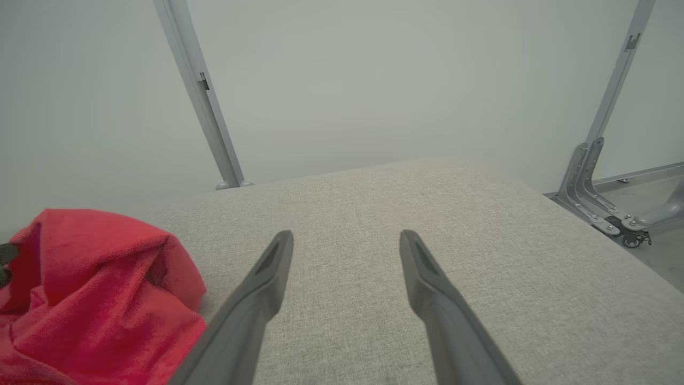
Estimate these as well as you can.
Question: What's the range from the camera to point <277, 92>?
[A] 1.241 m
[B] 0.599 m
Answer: B

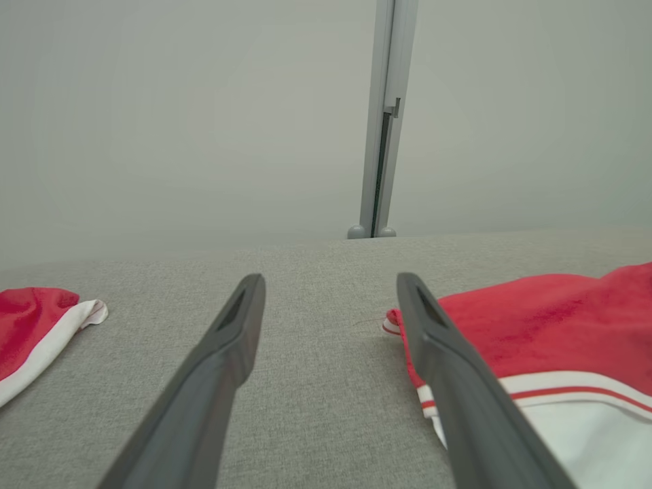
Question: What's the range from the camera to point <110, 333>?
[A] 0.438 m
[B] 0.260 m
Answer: B

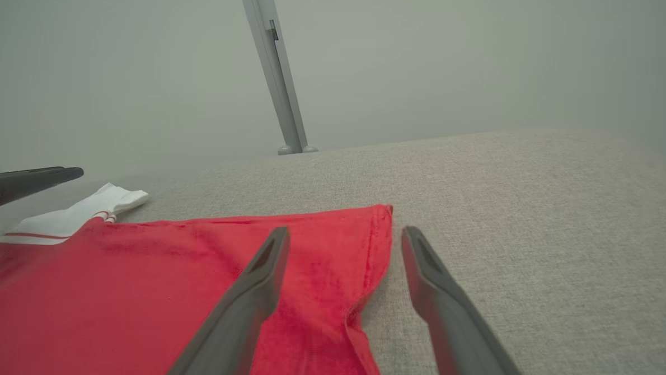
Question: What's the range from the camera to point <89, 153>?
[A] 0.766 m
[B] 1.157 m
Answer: A

